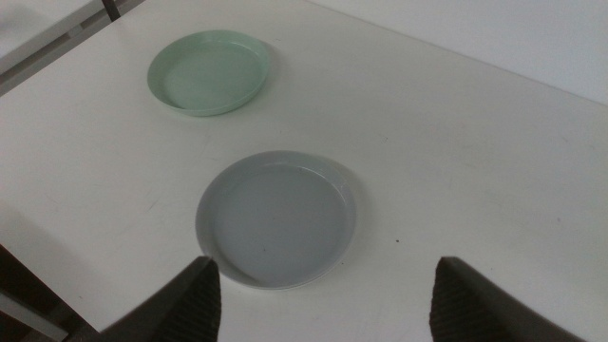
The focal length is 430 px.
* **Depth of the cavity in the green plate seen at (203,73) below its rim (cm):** 1.6
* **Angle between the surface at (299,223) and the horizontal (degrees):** 1
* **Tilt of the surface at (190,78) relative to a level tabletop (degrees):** 1
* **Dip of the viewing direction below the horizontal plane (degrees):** 53
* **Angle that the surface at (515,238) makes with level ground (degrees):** 0
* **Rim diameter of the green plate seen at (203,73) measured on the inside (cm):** 16.9
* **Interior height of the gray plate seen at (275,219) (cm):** 1.4
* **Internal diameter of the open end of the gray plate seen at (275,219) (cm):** 16.8
